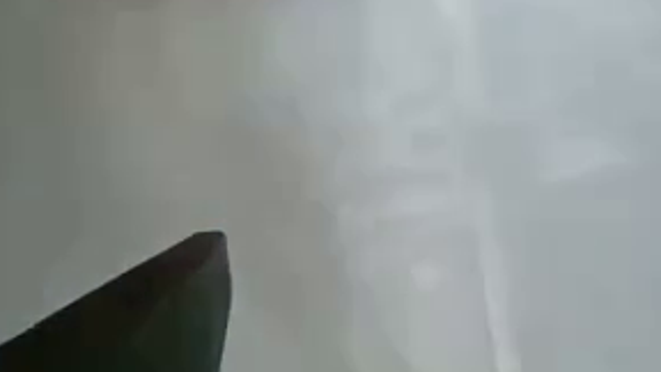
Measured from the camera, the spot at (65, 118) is 26.6 cm away.
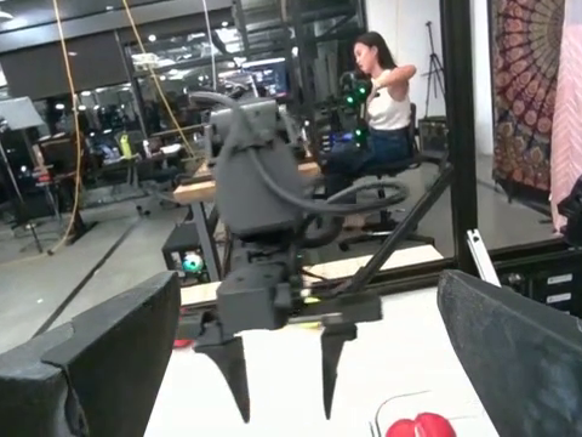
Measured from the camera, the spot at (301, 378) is 60.5 cm away.
